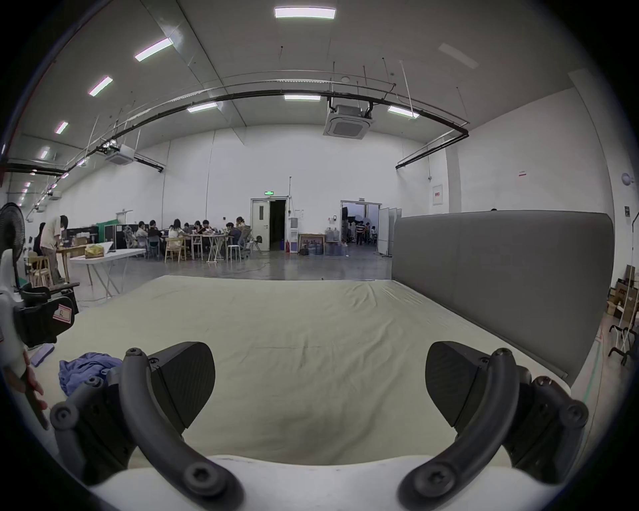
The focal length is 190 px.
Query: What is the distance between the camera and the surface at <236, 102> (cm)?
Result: around 474.4 cm
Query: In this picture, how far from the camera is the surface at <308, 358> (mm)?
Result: around 521 mm
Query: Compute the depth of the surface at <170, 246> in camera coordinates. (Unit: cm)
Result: around 424.8 cm
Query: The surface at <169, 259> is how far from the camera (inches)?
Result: around 182.8 in
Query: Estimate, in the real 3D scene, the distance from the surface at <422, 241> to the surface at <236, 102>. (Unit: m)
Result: around 7.283 m
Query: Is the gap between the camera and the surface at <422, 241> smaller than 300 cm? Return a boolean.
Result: true
